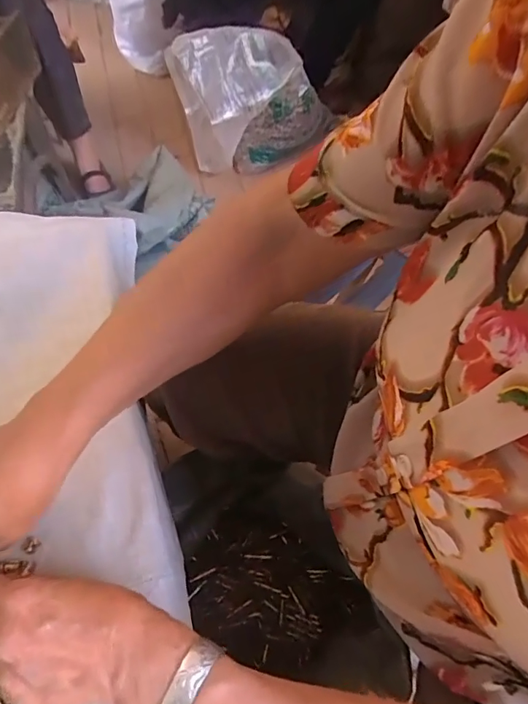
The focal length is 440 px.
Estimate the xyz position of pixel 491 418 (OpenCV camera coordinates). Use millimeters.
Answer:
(101, 31, 202)

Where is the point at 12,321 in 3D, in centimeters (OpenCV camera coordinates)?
(-25.8, -3.0, 43.6)

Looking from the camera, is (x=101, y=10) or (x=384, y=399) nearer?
(x=384, y=399)

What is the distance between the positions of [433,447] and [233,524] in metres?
0.470

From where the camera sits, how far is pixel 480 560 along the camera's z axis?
20.7 centimetres

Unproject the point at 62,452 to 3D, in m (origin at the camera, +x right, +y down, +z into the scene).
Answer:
(-0.128, 0.065, 0.263)

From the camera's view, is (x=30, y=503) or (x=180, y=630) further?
(x=30, y=503)

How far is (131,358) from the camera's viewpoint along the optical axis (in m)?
0.281

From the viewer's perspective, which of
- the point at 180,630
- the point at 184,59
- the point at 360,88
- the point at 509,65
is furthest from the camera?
the point at 360,88

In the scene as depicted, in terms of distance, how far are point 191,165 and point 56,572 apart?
1.412m

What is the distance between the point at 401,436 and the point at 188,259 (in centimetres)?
17.2

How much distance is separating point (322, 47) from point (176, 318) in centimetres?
160.1

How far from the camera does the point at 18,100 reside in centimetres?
93.6

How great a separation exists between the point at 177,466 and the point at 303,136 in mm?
1279

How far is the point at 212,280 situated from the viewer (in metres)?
0.292

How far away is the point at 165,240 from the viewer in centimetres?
107.4

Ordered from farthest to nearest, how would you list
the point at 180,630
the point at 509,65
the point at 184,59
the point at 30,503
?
the point at 184,59 > the point at 30,503 > the point at 180,630 > the point at 509,65

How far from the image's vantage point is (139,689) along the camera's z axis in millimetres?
214

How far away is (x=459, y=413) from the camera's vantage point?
0.713ft

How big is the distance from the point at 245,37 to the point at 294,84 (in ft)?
0.570

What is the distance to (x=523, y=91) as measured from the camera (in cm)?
20.3

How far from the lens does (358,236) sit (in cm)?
28.4
